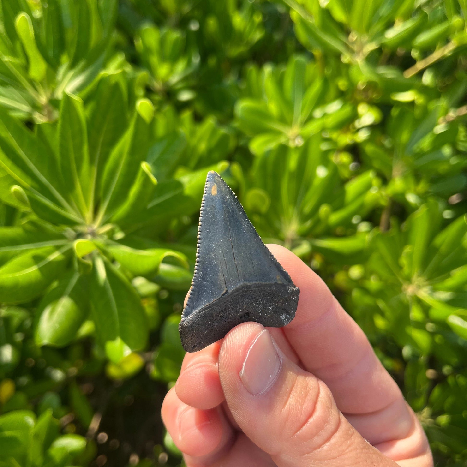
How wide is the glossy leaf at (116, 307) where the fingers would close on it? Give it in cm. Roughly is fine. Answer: Approximately 2 cm.
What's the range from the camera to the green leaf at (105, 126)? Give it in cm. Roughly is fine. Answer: Approximately 22 cm.
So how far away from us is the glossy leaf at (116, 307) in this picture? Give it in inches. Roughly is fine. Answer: Approximately 8 in.
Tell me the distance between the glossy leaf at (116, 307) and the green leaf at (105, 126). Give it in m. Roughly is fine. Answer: Approximately 0.08 m.
